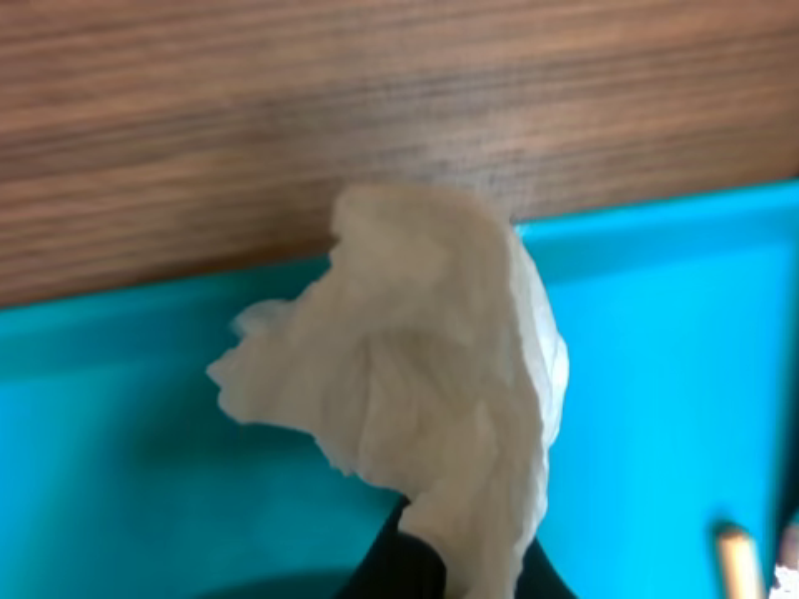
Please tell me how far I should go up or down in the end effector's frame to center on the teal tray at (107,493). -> 0.5 in down.
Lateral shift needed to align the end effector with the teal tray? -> Maybe 2.8 in to the left.
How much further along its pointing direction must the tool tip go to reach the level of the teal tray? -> That'd be 0.5 in.
